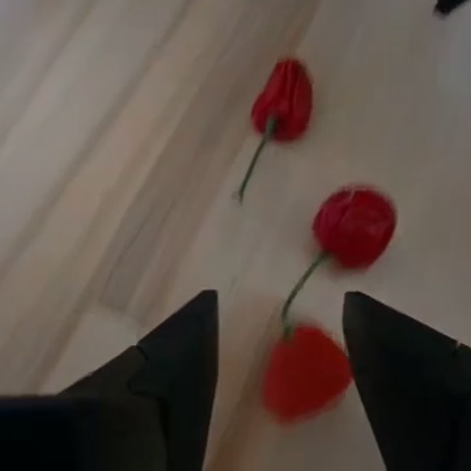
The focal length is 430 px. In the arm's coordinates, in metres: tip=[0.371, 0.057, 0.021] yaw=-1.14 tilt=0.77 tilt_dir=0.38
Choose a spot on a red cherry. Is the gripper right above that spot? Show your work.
Red cherry: pixel (305, 373)
Going straight down, the gripper lands at: (271, 335)
Gap right in the image ~ 0.008 m
Gap up in the image ~ -0.014 m
Image right, in the arm's axes = (cos(yaw), sin(yaw)) = (cos(-1.14), sin(-1.14)) = (0.418, -0.909)
Image up, in the arm's axes = (-sin(yaw), cos(yaw)) = (0.909, 0.418)
Move = gap right * image right + gap up * image up = 0.008 * (0.418, -0.909) + (-0.014) * (0.909, 0.418) = (-0.009, -0.013) m
New position = tip + move = (0.371, 0.057) + (-0.009, -0.013) = (0.362, 0.044) m
Length of the move = sqrt((-0.009)**2 + (-0.013)**2) = 0.016 m
Lined up (within 0.02 m)? 0.016 < 0.02, so yes
